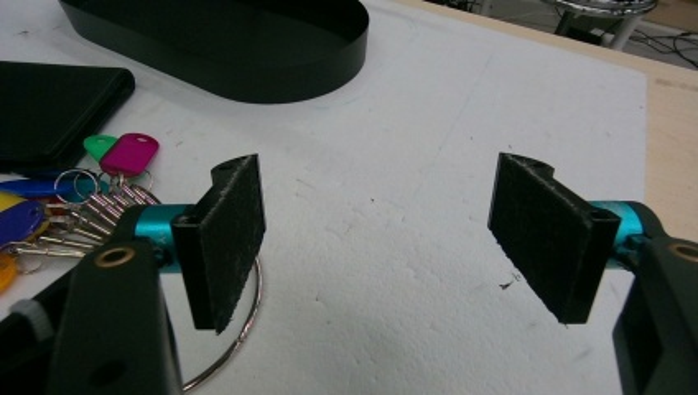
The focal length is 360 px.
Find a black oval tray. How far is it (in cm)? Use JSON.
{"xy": [223, 40], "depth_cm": 31.5}
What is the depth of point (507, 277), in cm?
17.6
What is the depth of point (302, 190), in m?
0.207
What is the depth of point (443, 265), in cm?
17.8
